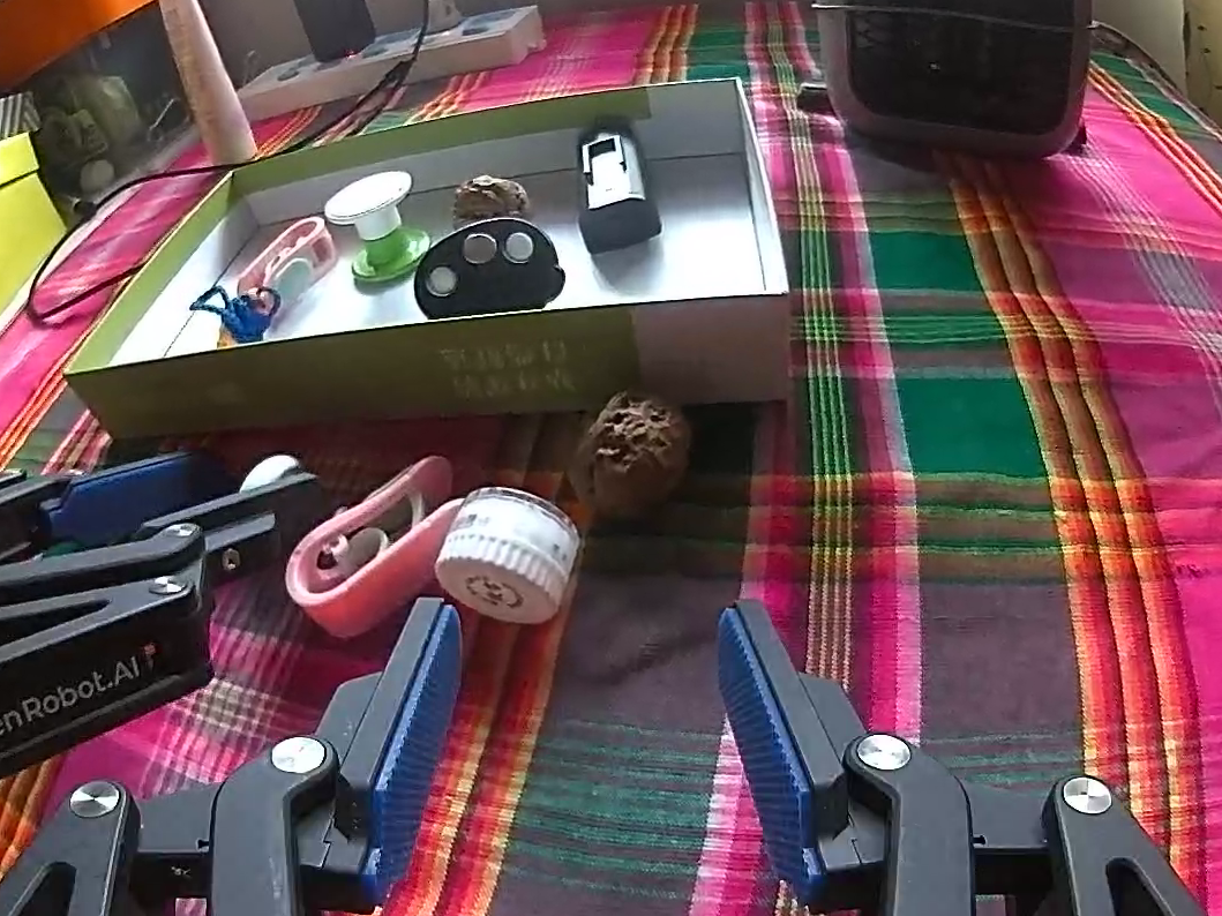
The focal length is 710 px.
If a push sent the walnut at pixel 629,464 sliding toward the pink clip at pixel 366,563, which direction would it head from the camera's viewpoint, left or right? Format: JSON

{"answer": "left"}

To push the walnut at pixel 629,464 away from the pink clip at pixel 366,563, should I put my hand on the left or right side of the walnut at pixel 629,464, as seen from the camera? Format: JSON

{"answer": "left"}

